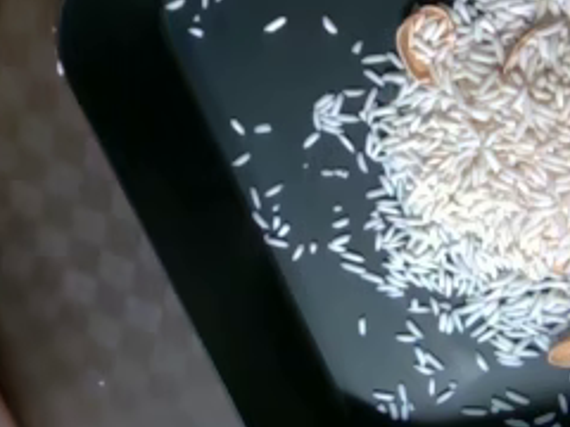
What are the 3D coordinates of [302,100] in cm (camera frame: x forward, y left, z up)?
(21.5, -0.5, 3.2)

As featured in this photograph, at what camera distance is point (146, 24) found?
215 millimetres

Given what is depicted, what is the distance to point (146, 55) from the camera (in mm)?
217

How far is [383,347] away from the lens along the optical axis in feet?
0.780

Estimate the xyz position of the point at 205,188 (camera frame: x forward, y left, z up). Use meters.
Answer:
(0.228, 0.024, 0.008)

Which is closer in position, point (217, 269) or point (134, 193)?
point (134, 193)

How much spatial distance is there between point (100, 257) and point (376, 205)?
96 mm

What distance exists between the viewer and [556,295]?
213 mm

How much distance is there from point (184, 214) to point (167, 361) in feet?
0.218

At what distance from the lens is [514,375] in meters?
0.229

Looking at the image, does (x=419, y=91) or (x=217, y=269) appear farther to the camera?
(x=217, y=269)

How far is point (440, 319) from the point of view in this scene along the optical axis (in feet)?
0.749

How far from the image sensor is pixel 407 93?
8.03 inches

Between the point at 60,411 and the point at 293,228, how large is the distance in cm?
12.5

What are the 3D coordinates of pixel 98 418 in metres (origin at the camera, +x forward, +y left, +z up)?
(0.284, 0.069, -0.075)

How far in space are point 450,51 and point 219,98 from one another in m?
0.067

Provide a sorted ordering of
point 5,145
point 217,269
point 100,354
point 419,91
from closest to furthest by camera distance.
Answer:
point 419,91 → point 217,269 → point 5,145 → point 100,354

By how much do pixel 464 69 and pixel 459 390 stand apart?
0.097 m

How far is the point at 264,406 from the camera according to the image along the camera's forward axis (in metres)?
0.231

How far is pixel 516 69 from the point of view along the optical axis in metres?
0.192

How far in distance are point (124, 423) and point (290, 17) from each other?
160 millimetres

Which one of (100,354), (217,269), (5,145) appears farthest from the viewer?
(100,354)

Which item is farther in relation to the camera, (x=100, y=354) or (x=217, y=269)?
(x=100, y=354)
